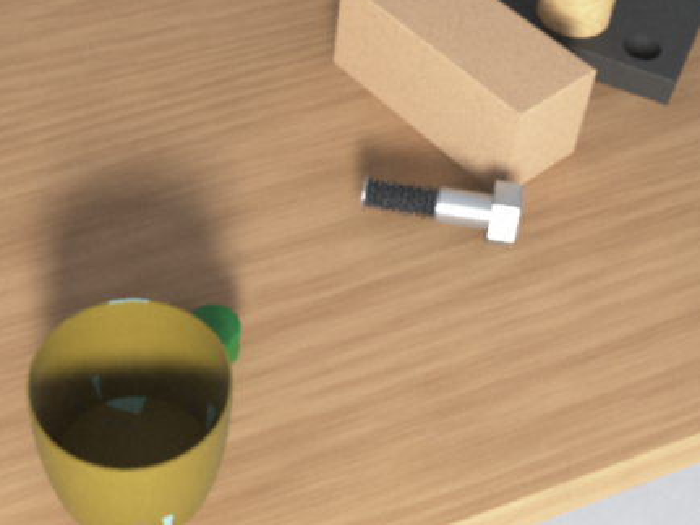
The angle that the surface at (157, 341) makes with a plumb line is 4°.
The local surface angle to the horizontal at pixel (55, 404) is 83°.
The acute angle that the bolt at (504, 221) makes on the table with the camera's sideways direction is 8°.
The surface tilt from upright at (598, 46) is 89°.
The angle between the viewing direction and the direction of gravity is 40°.
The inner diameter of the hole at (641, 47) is 2.3 cm.
